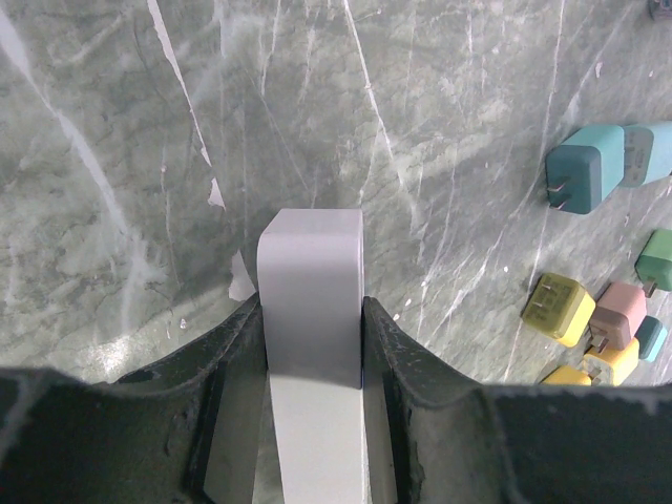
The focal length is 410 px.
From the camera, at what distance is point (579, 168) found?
0.24 metres

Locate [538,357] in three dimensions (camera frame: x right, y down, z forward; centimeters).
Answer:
(16.2, 8.2, 32.5)

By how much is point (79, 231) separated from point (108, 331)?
3.6 centimetres

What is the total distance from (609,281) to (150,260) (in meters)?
0.38

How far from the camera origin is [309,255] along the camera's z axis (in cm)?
12.2

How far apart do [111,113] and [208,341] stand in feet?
0.26

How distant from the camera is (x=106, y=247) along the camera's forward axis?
0.439 ft

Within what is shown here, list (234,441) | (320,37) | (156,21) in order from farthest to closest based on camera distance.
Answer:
1. (320,37)
2. (156,21)
3. (234,441)

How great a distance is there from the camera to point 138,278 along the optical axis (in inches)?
5.59

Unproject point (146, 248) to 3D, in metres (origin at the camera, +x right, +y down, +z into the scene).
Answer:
(-0.065, -0.002, 0.141)

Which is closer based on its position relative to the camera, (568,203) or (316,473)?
(316,473)

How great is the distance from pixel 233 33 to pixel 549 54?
0.18m

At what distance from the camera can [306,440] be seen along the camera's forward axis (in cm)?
14.7

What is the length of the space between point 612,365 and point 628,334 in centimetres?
3.1

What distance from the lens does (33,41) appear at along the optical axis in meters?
0.11

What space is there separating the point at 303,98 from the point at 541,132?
0.534 feet

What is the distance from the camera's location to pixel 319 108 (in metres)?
0.16

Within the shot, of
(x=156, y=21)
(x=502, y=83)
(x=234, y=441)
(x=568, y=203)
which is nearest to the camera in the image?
(x=234, y=441)

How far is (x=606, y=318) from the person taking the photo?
13.04 inches

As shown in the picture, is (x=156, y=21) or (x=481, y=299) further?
(x=481, y=299)

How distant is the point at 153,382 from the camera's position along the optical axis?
0.07 metres

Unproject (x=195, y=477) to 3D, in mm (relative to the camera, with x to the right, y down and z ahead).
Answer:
(-24, 38, 69)
